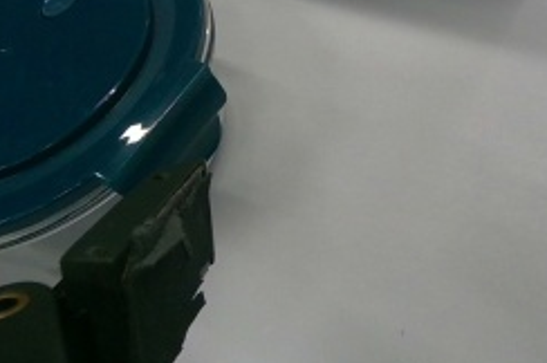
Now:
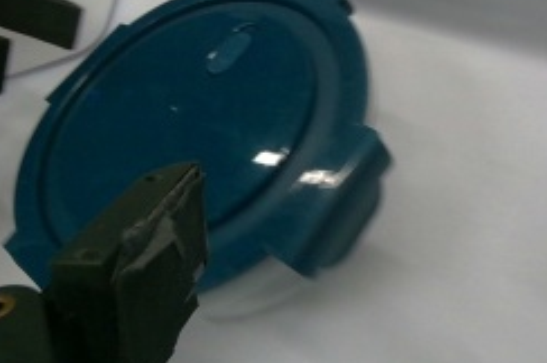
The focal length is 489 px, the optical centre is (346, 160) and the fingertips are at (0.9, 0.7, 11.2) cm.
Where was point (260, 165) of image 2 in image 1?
[91, 100]
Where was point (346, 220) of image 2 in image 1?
[182, 150]
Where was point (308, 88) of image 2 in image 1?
[144, 29]
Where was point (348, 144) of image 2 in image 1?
[180, 78]
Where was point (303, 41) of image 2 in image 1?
out of view
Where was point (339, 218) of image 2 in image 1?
[174, 146]
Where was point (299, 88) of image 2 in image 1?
[134, 29]
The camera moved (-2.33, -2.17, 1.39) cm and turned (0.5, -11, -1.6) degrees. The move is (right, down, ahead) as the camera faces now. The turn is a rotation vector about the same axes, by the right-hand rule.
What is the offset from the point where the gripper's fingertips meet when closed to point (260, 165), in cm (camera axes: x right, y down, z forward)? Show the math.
Same point in image 1: (91, 100)
Lens distortion: small
With the camera's turn undone = (91, 100) rotated by (-0.5, 11, 1.6) degrees = (202, 103)
Shift in y = 103 - 165 = -62 px
Pixels from centre = 103 - 160 = -57 px
Depth = (focal length * move down - pixels from centre * move ahead) / shift = (489 * (-2.17) - (-57) * 1.39) / (-62) = (-1061.13 - (-79.23)) / (-62) = -981.9 / (-62) = 15.8 cm
Right of the camera = (x - centre x) * depth / focal length = (260 - 346) * 15.8 / 489 = -2.8 cm
Down from the camera = (y - centre y) * depth / focal length = (165 - 160) * 15.8 / 489 = 0.2 cm
Offset = (right, down, depth) - fingertips = (-2.8, 0.2, 15.8) - (0.9, 0.7, 11.2) = (-3.7, -0.5, 4.6) cm
Would the fingertips close on that exact spot? no
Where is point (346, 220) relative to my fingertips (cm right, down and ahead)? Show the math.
Same point in image 1: (182, 150)
Lens distortion: small
With the camera's turn undone = (182, 150) rotated by (-0.5, 11, 1.6) degrees = (282, 152)
Shift in y = 152 - 220 = -68 px
Pixels from centre = 152 - 160 = -8 px
Depth = (focal length * move down - pixels from centre * move ahead) / shift = (489 * (-2.17) - (-8) * 1.39) / (-68) = (-1061.13 - (-11.12)) / (-68) = -1050.01 / (-68) = 15.4 cm
Right of the camera = (x - centre x) * depth / focal length = (346 - 346) * 15.4 / 489 = 0.0 cm
Down from the camera = (y - centre y) * depth / focal length = (220 - 160) * 15.4 / 489 = 1.9 cm
Offset = (right, down, depth) - fingertips = (0.0, 1.9, 15.4) - (0.9, 0.7, 11.2) = (-0.9, 1.2, 4.2) cm
Would the fingertips close on that exact spot? no
